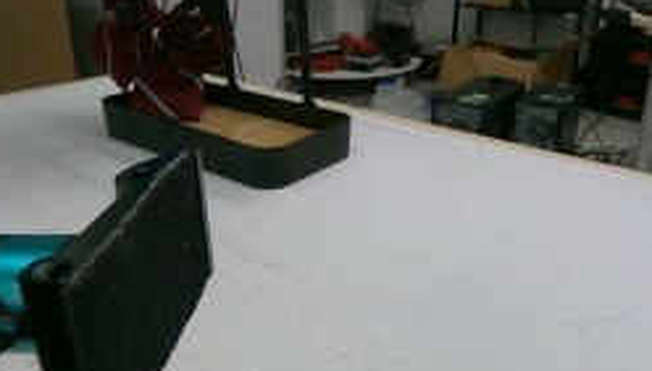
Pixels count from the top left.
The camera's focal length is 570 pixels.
1. How far would I have to move to get from the tray at pixel (274, 156) to the spot at (540, 106) in a straight line?
about 146.1 centimeters
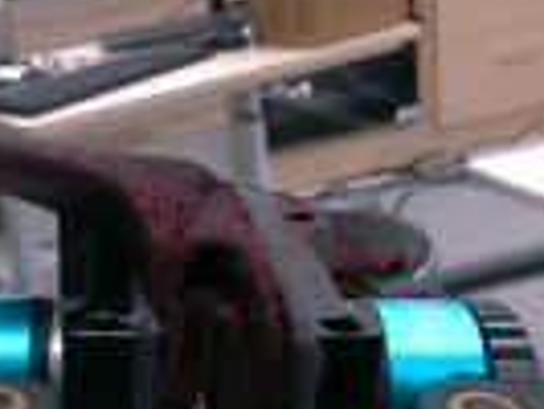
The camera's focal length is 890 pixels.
2. How far would I have to move to get from the spot at (406, 141) to the spot at (476, 402) in a straight line?
about 285.3 centimeters
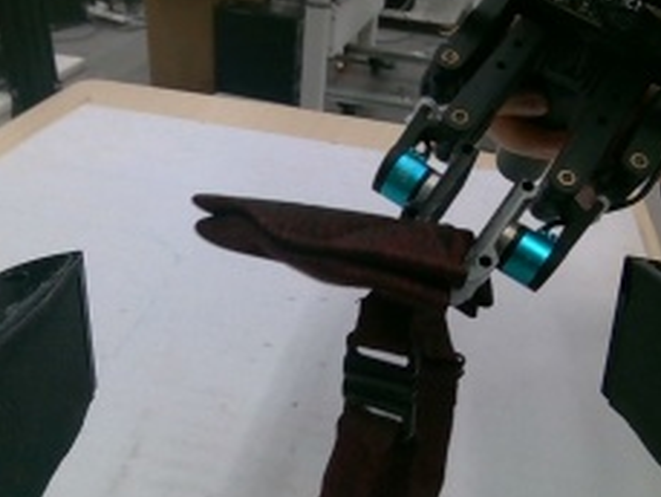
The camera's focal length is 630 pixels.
3. How far would I have to move to get from the spot at (362, 405) to the small black plastic buckle at pixel (402, 377) in a straight line?
about 1.4 centimeters
